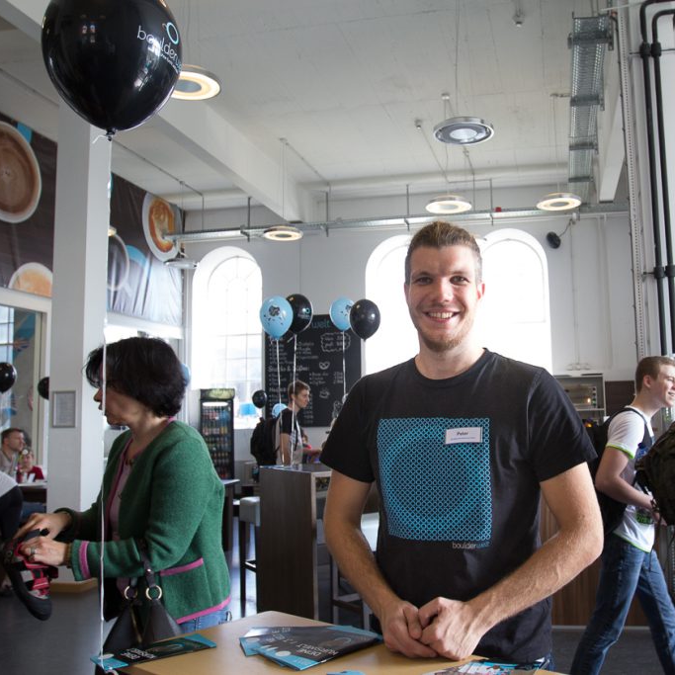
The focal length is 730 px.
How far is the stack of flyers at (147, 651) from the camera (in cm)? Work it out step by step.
Edge pixels: (94, 664), (205, 636)
Physical span ≈ 22.8 cm
Apparent span = √((205 - 94)² + (664 - 636)²) = 114 px
Depth = focal length × physical span / apparent span = 730 × 22.8 / 114 = 146.0 cm
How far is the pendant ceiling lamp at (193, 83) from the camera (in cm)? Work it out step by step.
Edge pixels: (174, 88), (221, 88)
Physical span ≈ 37.0 cm
Apparent span = 221 - 174 = 47 px
Depth = focal length × physical span / apparent span = 730 × 37.0 / 47 = 574.7 cm
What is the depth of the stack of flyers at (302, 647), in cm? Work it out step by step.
Edge pixels: (239, 645), (381, 640)
Physical span ≈ 28.2 cm
Apparent span = √((381 - 239)² + (645 - 640)²) = 142 px
Depth = focal length × physical span / apparent span = 730 × 28.2 / 142 = 145.0 cm
